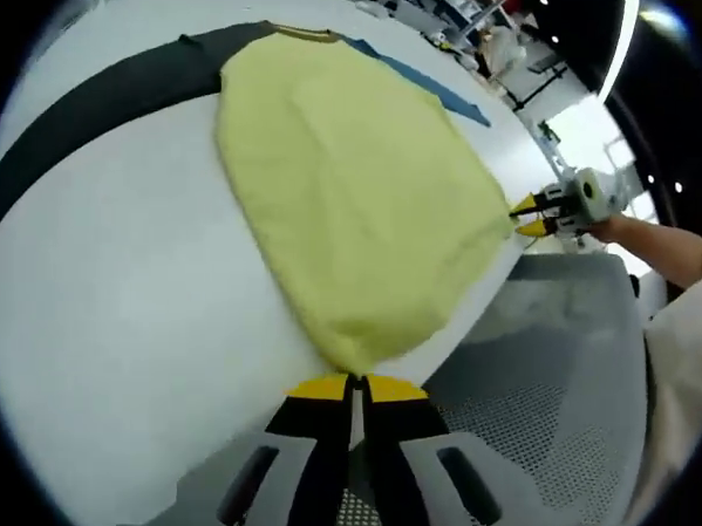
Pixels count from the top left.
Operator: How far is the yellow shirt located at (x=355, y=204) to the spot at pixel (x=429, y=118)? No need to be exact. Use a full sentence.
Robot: The distance from the yellow shirt located at (x=355, y=204) to the spot at pixel (x=429, y=118) is 9 inches.
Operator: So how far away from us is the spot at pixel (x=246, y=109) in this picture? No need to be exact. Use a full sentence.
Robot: Relative to the camera, the spot at pixel (x=246, y=109) sits at a depth of 6 inches.
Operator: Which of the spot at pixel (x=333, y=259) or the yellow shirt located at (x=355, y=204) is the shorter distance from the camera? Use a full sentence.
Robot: Of the spot at pixel (x=333, y=259) and the yellow shirt located at (x=355, y=204), the shallower in depth is the spot at pixel (x=333, y=259).
